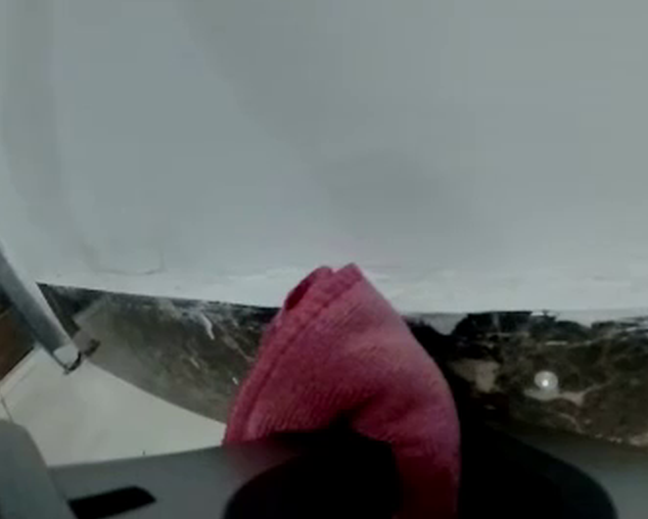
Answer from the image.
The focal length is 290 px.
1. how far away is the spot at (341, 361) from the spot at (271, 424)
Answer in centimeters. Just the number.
2.9
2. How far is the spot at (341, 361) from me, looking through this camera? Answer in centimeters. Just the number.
8.2
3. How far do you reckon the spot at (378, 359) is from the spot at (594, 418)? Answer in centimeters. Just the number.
8.4
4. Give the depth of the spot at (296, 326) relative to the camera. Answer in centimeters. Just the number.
8.8
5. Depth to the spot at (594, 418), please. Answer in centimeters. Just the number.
6.8
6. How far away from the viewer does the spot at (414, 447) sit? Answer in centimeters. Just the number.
7.8
